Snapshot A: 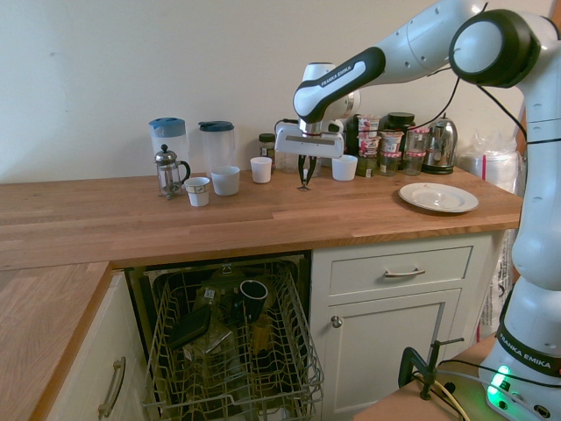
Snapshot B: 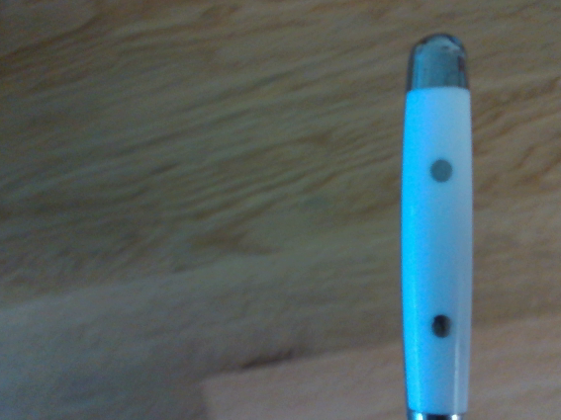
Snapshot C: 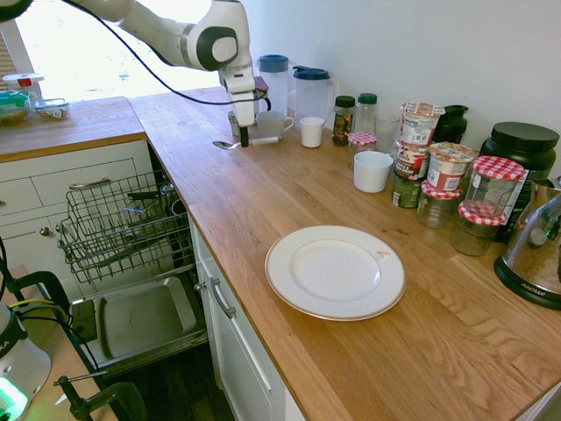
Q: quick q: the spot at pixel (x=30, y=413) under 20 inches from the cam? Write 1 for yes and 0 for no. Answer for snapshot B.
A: 1
